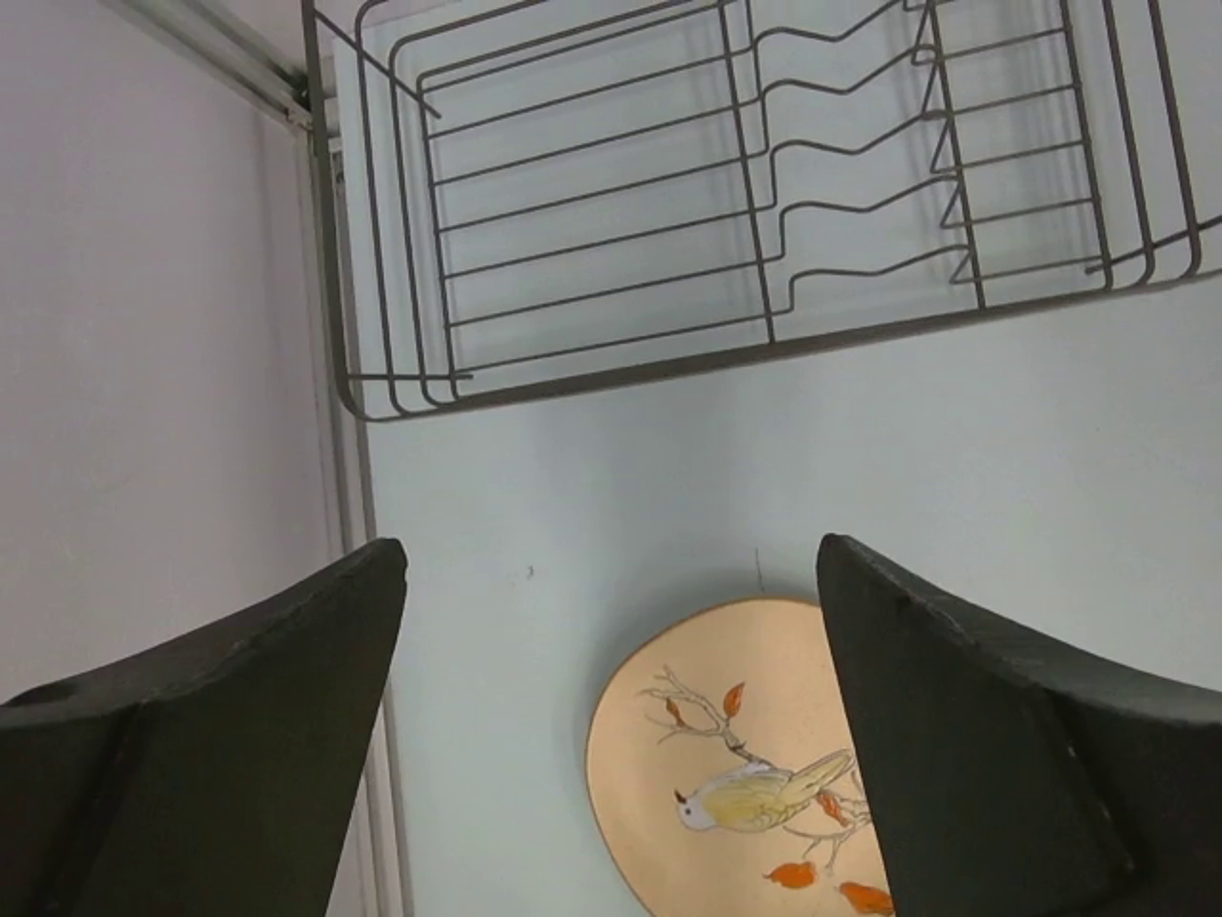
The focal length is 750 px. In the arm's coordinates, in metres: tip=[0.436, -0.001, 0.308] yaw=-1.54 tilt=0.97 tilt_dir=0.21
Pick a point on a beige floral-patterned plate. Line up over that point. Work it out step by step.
Beige floral-patterned plate: pixel (728, 793)
Spot straight below the gripper: (742, 528)
Gap right in the image ≈ -0.011 m
Gap up in the image ≈ -0.152 m
Image right, in the arm's axes = (cos(yaw), sin(yaw)) = (cos(-1.54), sin(-1.54)) = (0.031, -1.000)
Image up, in the arm's axes = (-sin(yaw), cos(yaw)) = (1.000, 0.031)
Move = gap right × image right + gap up × image up = -0.011 × (0.031, -1.000) + (-0.152) × (1.000, 0.031) = (-0.152, 0.006) m
New position = tip + move = (0.436, -0.001) + (-0.152, 0.006) = (0.284, 0.005) m
Length of the move = √((-0.152)² + 0.006²) = 0.152 m
Lined up before the move (within 0.02 m)? 0.152 ≥ 0.02, so no
